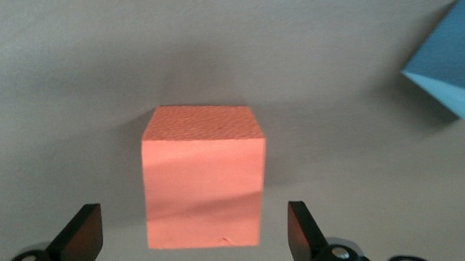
Tell the distance of the fingers tips to the orange block. Answer in cm. Roughly is fine. Digits only. 2
